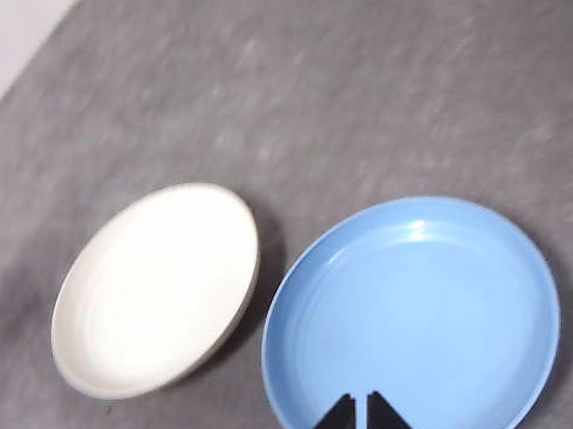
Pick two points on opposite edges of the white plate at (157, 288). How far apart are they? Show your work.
Physical span ≈ 19.9 cm
Opposite edges: (67, 380), (244, 203)
Apparent span = √((244 − 67)² + (380 − 203)²) = 250 px
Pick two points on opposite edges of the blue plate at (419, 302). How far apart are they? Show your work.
Physical span ≈ 19.7 cm
Opposite edges: (262, 348), (558, 321)
Apparent span = √((558 − 262)² + (348 − 321)²) = 297 px
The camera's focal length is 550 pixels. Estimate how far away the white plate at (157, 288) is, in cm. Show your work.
Depth = focal length × physical span ÷ apparent span = 550 × 19.9 ÷ 250 = 43.8 cm
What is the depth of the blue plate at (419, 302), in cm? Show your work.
Depth = focal length × physical span ÷ apparent span = 550 × 19.7 ÷ 297 = 36.5 cm
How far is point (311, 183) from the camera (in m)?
0.490
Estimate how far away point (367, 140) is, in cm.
49.1
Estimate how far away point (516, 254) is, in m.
0.363
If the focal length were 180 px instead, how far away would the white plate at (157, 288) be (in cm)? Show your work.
Depth = focal length × physical span ÷ apparent span = 180 × 19.9 ÷ 250 = 14.3 cm
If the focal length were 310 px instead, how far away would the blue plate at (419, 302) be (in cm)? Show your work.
Depth = focal length × physical span ÷ apparent span = 310 × 19.7 ÷ 297 = 20.6 cm
